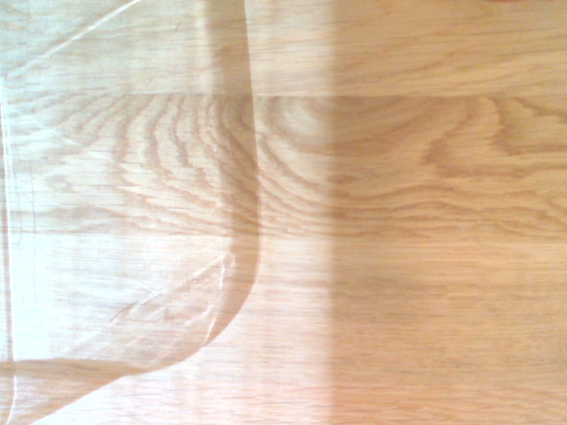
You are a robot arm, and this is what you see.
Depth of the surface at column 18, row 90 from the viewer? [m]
0.204 meters.
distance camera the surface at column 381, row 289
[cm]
20.0 centimeters.
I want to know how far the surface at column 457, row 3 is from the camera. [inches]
8.0 inches.
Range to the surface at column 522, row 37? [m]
0.201 meters.
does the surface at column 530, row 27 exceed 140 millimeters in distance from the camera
Yes.
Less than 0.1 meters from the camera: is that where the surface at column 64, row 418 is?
No.
